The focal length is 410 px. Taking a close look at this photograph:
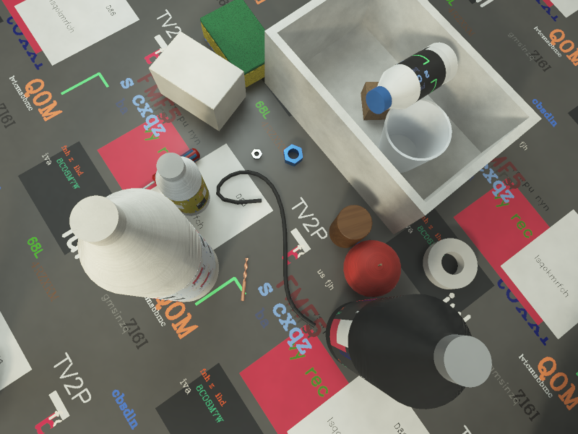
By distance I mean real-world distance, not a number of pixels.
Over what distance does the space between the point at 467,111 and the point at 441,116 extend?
0.075 meters

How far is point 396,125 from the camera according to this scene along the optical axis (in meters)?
0.592

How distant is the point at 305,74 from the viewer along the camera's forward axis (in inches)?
19.87

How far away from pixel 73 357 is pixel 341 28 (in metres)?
0.597

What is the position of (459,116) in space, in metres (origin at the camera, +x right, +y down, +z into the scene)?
(0.253, -0.150, 0.611)

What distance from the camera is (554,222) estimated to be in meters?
0.607

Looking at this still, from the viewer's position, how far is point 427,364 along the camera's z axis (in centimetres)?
27.6

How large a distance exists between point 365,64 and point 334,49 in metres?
0.055

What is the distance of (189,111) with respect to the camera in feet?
1.998

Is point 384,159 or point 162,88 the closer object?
point 384,159

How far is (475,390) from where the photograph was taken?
0.547 m

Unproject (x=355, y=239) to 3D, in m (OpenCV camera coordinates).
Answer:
(0.083, 0.028, 0.514)

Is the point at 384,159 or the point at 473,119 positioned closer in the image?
the point at 384,159

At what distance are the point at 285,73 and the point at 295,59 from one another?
0.040 meters

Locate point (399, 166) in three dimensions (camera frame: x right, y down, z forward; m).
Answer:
(0.153, -0.070, 0.567)

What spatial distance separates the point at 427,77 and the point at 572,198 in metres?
0.317

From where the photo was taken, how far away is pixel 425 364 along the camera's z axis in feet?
0.910

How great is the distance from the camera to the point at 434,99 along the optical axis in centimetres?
63.3

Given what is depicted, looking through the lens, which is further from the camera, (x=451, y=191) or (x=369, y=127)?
(x=369, y=127)

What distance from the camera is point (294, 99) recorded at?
576 millimetres

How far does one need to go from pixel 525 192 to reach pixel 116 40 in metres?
0.663
